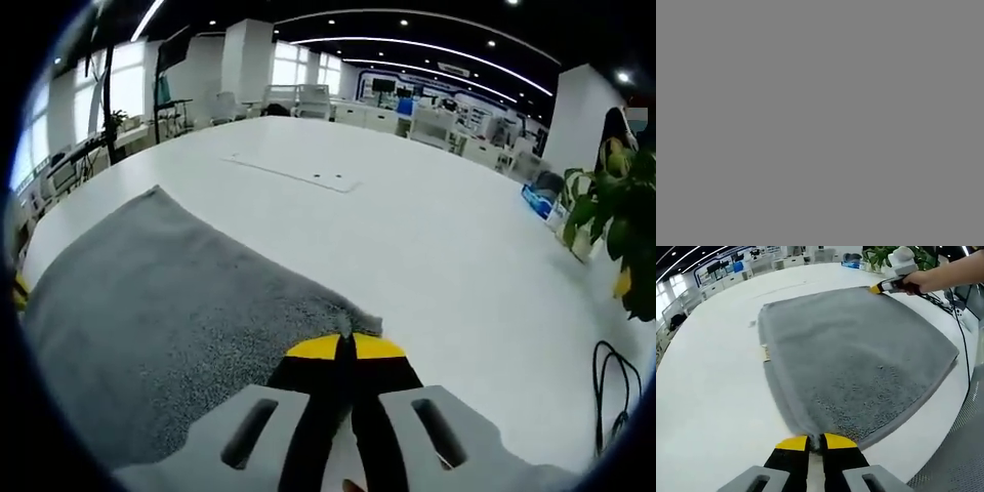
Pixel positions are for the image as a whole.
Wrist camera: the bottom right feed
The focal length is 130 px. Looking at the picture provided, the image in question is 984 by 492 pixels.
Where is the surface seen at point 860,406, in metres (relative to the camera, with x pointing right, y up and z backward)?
(0.042, -0.039, -0.132)

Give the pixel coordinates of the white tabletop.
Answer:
(705, 404)

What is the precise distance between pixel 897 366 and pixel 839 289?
0.305 meters

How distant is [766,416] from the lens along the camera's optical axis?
136mm

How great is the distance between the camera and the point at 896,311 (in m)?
0.263

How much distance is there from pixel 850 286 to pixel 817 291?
136mm

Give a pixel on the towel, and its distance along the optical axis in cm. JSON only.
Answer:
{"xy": [851, 359], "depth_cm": 17.0}

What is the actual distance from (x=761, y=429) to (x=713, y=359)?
18.6cm

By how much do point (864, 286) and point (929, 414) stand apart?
0.421 metres

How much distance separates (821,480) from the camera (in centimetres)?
9.3

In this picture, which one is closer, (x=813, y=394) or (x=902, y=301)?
(x=813, y=394)

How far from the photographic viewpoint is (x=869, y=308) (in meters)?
0.268

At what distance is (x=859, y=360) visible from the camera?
0.168 metres

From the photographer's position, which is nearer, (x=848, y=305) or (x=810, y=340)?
(x=810, y=340)

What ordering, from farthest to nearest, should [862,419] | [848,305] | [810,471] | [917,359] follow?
[848,305], [917,359], [862,419], [810,471]

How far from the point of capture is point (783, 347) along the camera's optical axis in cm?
19.8

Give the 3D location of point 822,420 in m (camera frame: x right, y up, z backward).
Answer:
(0.003, -0.050, -0.125)

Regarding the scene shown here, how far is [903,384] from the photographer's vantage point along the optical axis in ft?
0.470

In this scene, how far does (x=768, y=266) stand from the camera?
188.1 cm
